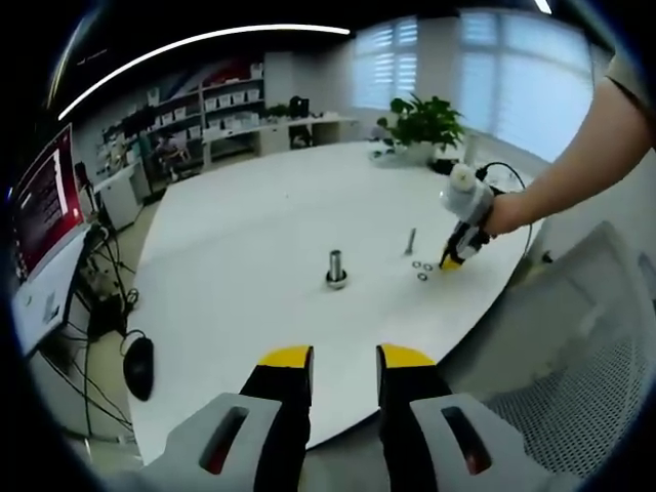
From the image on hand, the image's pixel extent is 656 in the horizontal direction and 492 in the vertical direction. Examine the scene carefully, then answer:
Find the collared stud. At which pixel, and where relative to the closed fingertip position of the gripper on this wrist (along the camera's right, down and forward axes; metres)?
(335, 269), offset (-0.006, -0.020, 0.218)

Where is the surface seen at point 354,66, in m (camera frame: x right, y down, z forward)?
(0.249, -3.580, 3.107)

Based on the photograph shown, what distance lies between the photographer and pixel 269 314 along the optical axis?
31.9 cm

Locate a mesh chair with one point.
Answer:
[574,338]

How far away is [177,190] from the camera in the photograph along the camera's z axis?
77.6 cm

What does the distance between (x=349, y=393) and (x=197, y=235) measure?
1.698 feet

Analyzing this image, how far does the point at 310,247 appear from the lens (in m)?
0.45

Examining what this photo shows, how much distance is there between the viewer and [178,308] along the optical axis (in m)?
0.31

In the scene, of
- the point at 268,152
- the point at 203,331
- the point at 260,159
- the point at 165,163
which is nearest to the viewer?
the point at 203,331

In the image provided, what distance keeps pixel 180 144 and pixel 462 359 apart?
5.74m

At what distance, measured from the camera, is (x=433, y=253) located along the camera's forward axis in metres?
0.44

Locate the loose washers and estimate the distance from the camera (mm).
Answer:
[426,268], 403 mm

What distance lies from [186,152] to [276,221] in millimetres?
4786

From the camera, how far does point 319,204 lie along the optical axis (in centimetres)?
59.8

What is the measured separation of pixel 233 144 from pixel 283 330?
521.3cm

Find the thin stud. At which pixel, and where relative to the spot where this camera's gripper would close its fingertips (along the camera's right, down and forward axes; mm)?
(410, 242), offset (142, -66, 300)

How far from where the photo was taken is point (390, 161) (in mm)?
897

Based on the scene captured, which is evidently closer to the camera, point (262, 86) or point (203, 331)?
point (203, 331)

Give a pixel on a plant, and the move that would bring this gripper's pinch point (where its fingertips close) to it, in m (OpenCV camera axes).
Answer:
(422,121), offset (0.359, -0.613, 0.660)

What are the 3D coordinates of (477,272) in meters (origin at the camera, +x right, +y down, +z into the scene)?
(0.284, 0.047, 0.391)

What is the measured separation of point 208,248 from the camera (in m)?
0.44

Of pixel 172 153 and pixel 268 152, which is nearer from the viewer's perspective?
pixel 268 152
